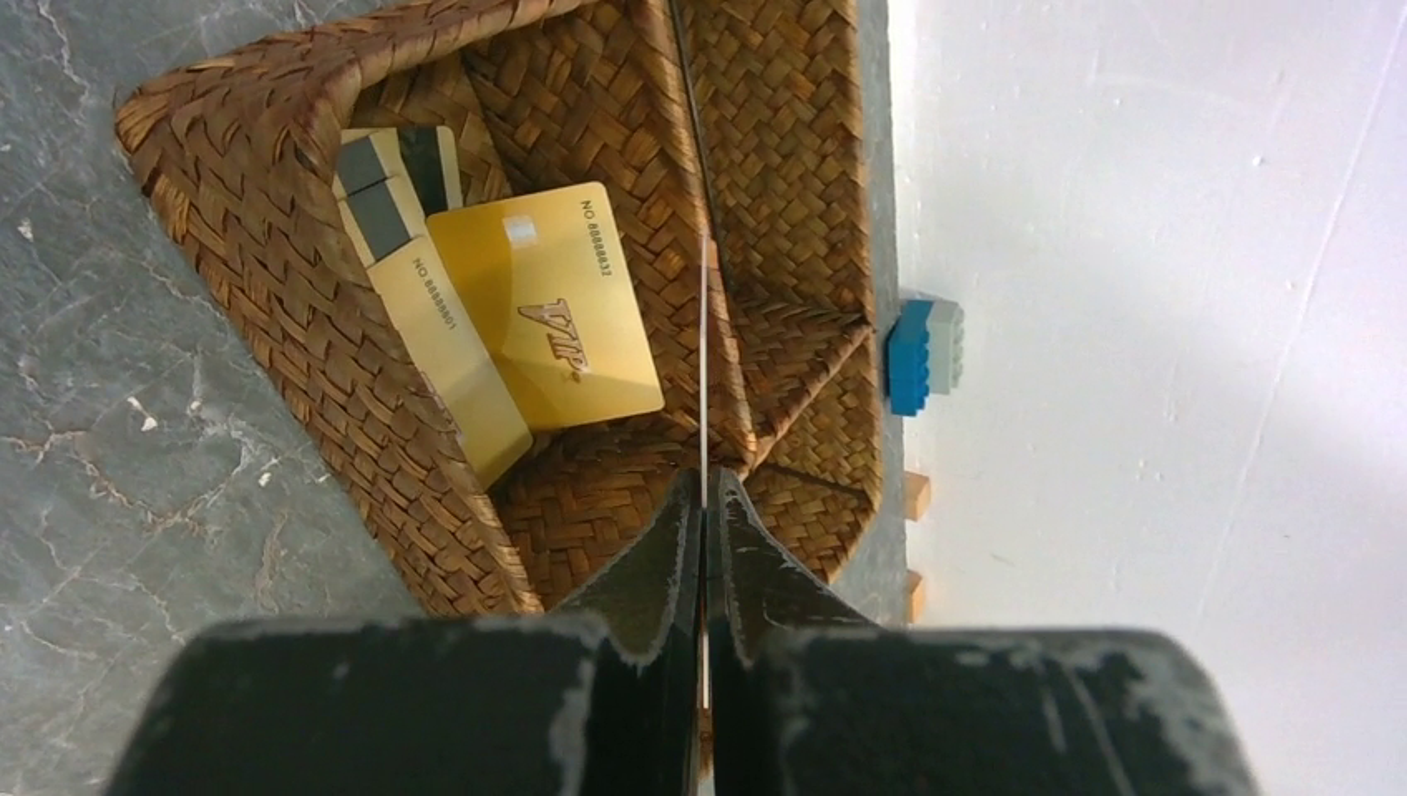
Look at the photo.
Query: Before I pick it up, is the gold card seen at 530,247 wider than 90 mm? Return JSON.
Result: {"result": false}
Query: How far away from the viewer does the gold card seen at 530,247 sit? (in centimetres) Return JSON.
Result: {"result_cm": 21}
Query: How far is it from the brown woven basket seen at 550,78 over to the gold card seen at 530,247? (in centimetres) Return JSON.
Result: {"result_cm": 5}
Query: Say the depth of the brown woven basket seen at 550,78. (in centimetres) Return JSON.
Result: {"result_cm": 20}
